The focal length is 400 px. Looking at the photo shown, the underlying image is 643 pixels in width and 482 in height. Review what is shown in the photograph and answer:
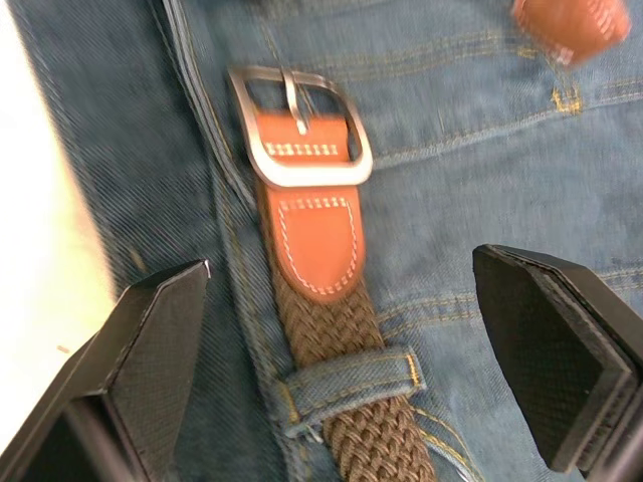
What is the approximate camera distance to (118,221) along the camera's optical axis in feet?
0.350

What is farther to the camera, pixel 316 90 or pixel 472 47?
pixel 472 47

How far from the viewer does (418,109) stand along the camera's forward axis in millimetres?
150

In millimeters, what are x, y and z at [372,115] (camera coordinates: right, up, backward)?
(18, 43, -140)

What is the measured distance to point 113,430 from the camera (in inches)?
2.28

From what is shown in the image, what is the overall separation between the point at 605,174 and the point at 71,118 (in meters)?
0.207

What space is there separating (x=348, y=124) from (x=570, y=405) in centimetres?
10.2

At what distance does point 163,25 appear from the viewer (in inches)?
4.51

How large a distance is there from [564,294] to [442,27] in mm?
133

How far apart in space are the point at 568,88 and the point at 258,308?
172mm

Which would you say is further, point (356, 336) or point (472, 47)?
point (472, 47)

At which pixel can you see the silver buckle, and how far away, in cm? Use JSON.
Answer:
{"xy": [298, 125], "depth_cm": 11.8}

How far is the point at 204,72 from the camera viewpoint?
0.115m

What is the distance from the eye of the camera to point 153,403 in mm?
68

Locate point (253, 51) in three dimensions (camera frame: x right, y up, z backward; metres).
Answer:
(-0.022, 0.059, -0.126)

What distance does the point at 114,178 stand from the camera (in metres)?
0.104

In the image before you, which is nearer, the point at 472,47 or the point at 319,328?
the point at 319,328

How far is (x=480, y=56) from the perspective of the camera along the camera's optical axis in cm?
16.9
